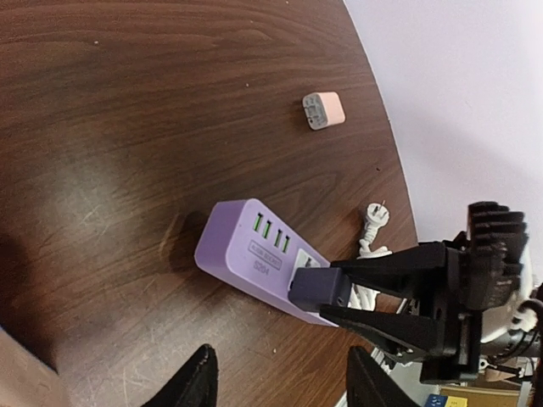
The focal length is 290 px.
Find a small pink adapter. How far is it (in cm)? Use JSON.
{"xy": [323, 110], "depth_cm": 31.0}
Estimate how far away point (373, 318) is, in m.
0.16
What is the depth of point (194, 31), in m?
0.22
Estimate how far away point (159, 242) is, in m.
0.19
